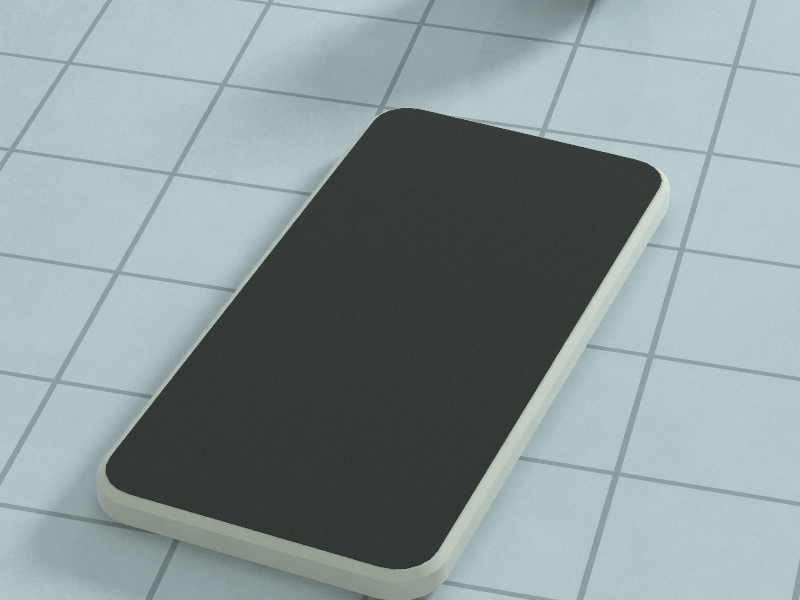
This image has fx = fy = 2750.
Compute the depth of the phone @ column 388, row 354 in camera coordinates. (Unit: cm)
59.0 cm.
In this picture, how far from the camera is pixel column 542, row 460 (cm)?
57.5 cm.
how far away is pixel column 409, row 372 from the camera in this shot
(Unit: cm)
58.5 cm.
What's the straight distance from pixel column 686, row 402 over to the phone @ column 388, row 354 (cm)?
6.5 cm.
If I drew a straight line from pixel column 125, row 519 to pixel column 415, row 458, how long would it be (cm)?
6.0 cm.
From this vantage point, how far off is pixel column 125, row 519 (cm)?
55.5 cm.
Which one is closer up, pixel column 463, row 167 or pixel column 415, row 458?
Pixel column 415, row 458.
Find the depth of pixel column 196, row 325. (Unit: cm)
61.2 cm.
